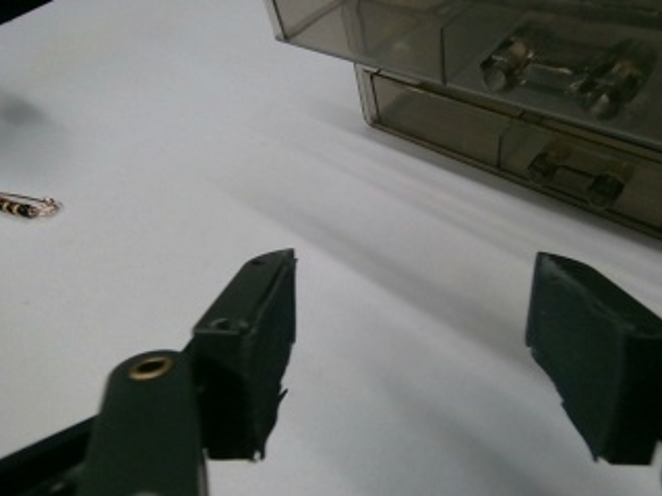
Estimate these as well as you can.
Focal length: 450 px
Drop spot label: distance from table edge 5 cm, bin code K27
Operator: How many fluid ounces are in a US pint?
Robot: There are 16 US fluid ounces in a US pint.
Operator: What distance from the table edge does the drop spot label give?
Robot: 5 cm
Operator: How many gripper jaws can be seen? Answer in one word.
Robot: Two
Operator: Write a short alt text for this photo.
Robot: A dark gripper is open over a white surface, with see-through drawers at the upper right.
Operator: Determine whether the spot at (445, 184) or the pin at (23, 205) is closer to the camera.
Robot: The spot at (445, 184).
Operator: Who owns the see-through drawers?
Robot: The photo can't show that.
